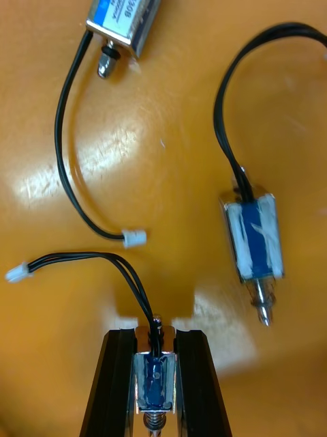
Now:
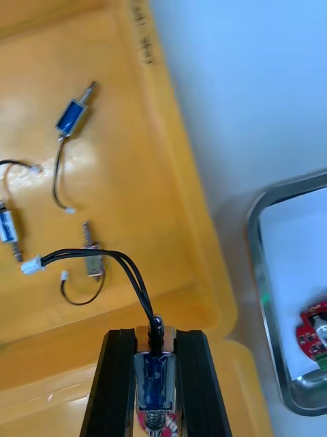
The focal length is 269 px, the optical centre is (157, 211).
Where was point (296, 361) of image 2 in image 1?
out of view
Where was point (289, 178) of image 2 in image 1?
out of view
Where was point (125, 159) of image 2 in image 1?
out of view
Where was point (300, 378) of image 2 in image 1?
out of view
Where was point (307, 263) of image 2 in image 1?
out of view
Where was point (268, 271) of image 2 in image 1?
out of view
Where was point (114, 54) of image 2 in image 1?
out of view
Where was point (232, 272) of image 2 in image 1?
out of view
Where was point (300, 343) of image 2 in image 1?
out of view
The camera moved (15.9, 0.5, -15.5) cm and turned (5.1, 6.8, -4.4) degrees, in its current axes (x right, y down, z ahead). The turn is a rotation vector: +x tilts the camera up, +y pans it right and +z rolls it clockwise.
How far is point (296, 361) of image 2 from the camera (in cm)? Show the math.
Same point in image 1: out of view, so can't triangulate
Depth by eye ≈ 30.2 cm
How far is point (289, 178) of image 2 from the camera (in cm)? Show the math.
Same point in image 1: out of view, so can't triangulate
Depth by eye ≈ 26.1 cm
